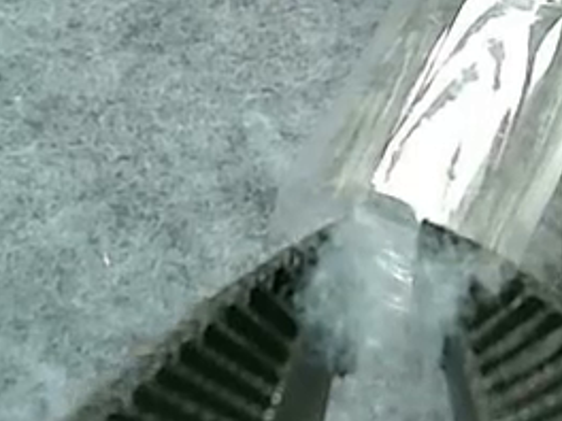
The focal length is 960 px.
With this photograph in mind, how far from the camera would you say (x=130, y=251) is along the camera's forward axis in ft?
0.623

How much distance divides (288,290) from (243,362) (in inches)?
0.58

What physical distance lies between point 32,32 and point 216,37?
3.8 cm

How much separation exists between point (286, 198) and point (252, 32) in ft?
0.129

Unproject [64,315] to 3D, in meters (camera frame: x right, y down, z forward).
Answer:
(-0.039, 0.019, 0.186)

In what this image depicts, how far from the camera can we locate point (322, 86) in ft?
0.654

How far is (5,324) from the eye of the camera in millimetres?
187

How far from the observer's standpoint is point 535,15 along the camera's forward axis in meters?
0.162

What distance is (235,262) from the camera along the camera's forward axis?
18.7cm

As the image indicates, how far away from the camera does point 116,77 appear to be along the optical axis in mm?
204

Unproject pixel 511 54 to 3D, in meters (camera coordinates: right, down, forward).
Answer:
(0.039, -0.027, 0.159)

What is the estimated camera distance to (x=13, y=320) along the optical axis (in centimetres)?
18.7

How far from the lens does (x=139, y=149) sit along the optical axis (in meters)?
0.198

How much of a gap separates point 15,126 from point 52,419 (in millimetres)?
59

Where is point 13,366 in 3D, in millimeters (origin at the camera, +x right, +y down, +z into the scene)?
(-47, 27, 184)

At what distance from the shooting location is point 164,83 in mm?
203

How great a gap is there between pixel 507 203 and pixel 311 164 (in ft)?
0.166
